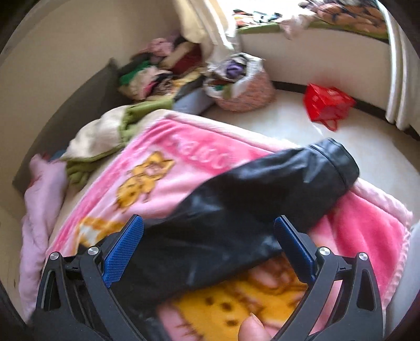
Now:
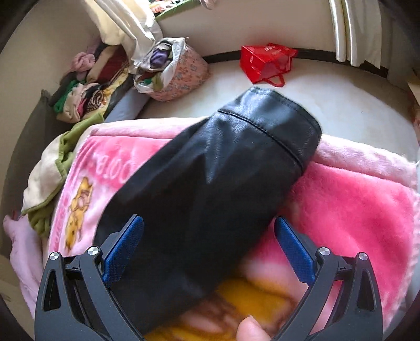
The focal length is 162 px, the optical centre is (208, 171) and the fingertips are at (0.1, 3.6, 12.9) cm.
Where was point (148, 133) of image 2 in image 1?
[243, 139]
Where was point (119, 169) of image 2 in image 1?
[213, 157]
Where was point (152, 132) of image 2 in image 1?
[246, 139]
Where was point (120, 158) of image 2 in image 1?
[214, 149]
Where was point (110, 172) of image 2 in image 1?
[200, 157]
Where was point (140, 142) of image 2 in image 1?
[235, 143]
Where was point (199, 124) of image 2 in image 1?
[298, 150]
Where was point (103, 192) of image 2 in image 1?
[188, 170]
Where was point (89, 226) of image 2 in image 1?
[164, 192]
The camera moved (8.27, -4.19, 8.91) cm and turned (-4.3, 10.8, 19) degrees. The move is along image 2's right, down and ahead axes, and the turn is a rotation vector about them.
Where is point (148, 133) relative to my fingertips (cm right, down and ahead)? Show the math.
In image 1: (243, 139)
Lens distortion: too large to triangulate
Estimated depth ≈ 24.8 cm
Right of the camera ≈ -9.8 cm
Down from the camera ≈ -6.3 cm
Offset = (right, down, depth) − fingertips = (-9.8, -6.3, 24.8) − (0.1, 3.6, 12.9) = (-9.9, -9.9, 11.9) cm
Is that point where the fingertips would close? no
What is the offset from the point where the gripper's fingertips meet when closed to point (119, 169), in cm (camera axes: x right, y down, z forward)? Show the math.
In image 1: (213, 157)
Lens distortion: too large to triangulate
Estimated depth ≈ 24.4 cm
Right of the camera ≈ -15.0 cm
Down from the camera ≈ -0.5 cm
Offset = (right, down, depth) − fingertips = (-15.0, -0.5, 24.4) − (0.1, 3.6, 12.9) = (-15.1, -4.1, 11.5) cm
Is that point where the fingertips would close? no
